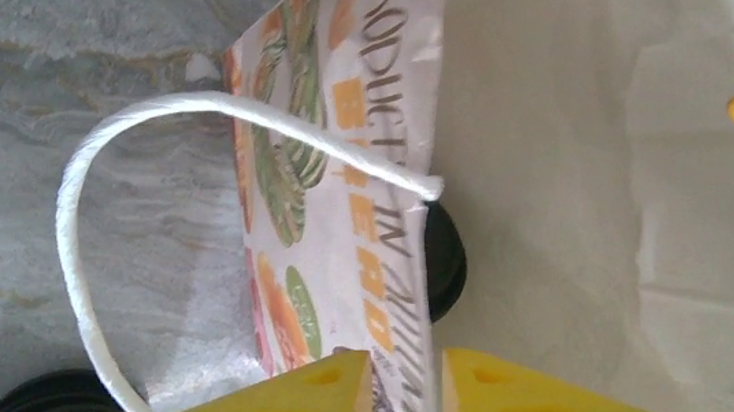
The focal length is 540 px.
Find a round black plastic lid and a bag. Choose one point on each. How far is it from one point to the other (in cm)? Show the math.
Round black plastic lid: at (445, 259), depth: about 28.4 cm
Bag: at (610, 121), depth: about 21.7 cm
Difference in the image plane: about 9.0 cm
Depth difference = 28.4 - 21.7 = 6.7 cm
Straight-line distance = sqrt(difference in the image plane^2 + depth difference^2) = sqrt(9.0^2 + 6.7^2) = 11.2 cm
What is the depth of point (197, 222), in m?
0.34
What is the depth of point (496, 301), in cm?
29.5
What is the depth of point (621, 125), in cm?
21.3
